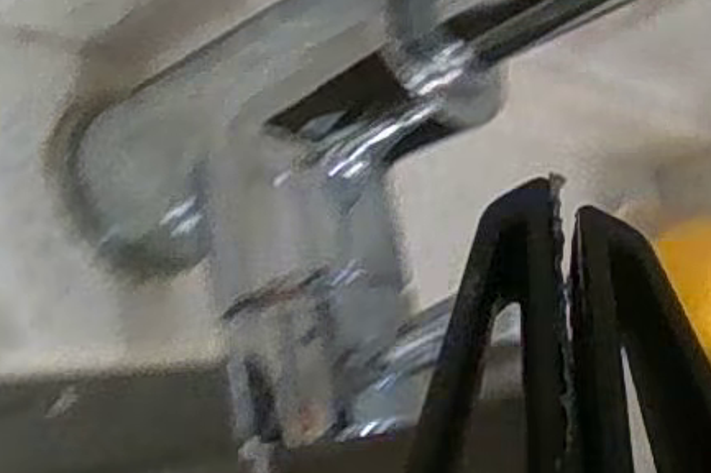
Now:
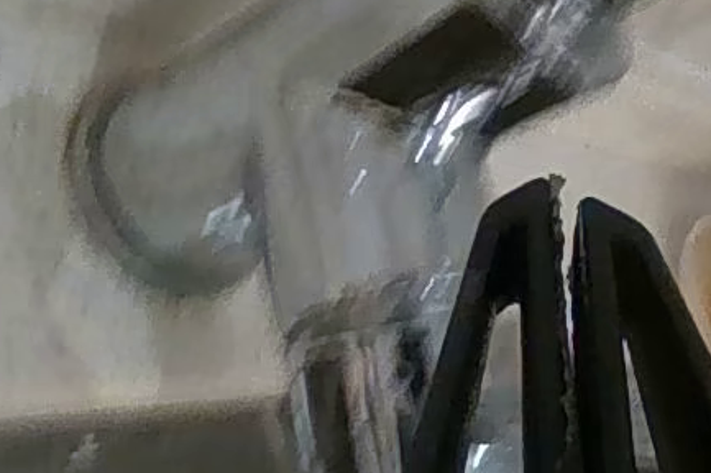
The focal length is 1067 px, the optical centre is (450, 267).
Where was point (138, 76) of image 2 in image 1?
[111, 95]
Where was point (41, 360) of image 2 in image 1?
[29, 331]
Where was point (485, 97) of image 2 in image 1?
[386, 129]
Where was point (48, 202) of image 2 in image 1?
[35, 201]
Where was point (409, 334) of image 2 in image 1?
[323, 317]
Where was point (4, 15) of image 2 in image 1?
out of view
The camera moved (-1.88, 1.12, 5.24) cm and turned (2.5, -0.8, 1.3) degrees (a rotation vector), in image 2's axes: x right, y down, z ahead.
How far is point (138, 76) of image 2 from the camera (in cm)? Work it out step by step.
Same point in image 1: (111, 95)
Lens distortion: small
With the camera's turn undone = (111, 95) rotated by (-2.5, 0.8, -1.3) degrees = (126, 151)
Disparity in y = 151 − 76 = 75 px
Pixels from centre = 151 − 267 = -116 px
Depth = (focal length × move down − pixels from centre × move ahead) ÷ disparity = (1067 × 1.12 − (-116) × 5.24) ÷ 75 = (1195.04 − (-607.84)) ÷ 75 = 1802.88 ÷ 75 = 24.0 cm
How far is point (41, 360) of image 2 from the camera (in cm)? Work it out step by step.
Same point in image 1: (29, 331)
Lens distortion: small
With the camera's turn undone = (29, 331) rotated by (-2.5, 0.8, -1.3) degrees = (47, 387)
Disparity in y = 387 − 360 = 27 px
Pixels from centre = 387 − 267 = 120 px
Depth = (focal length × move down − pixels from centre × move ahead) ÷ disparity = (1067 × 1.12 − 120 × 5.24) ÷ 27 = (1195.04 − 628.8) ÷ 27 = 566.24 ÷ 27 = 21.0 cm
